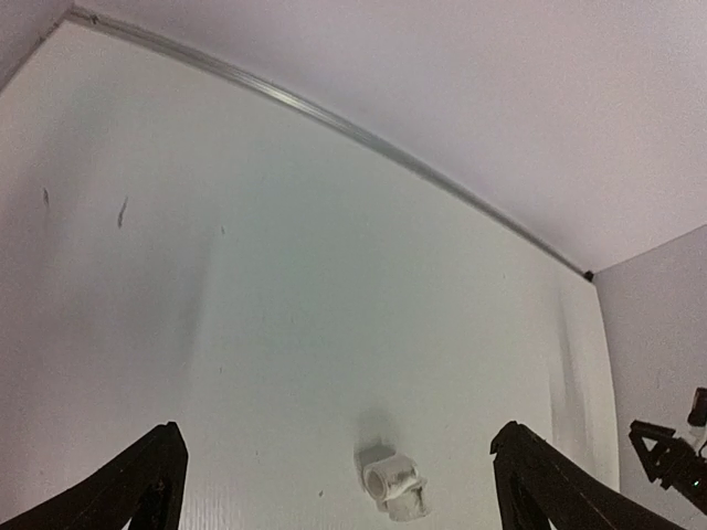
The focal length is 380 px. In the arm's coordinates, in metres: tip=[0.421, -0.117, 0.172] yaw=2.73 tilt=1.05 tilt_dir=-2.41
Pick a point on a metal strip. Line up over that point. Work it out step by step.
Metal strip: at (80, 16)
Spot straight below the gripper: (194, 429)
Offset right in the picture ≈ -0.207 m
Offset up in the picture ≈ 0.337 m
Picture right, in the arm's axes = (cos(yaw), sin(yaw)) = (cos(2.73), sin(2.73)) = (-0.916, 0.400)
Picture up, in the arm's axes = (-sin(yaw), cos(yaw)) = (-0.400, -0.916)
Move = offset right × picture right + offset up × picture up = -0.207 × (-0.916, 0.400) + 0.337 × (-0.400, -0.916) = (0.055, -0.391) m
Target = tip + move = (0.421, -0.117) + (0.055, -0.391) = (0.476, -0.508) m
Length of the move = √(0.055² + (-0.391)²) = 0.395 m
Lined up before moving (within 0.02 m)? 0.395 ≥ 0.02, so no
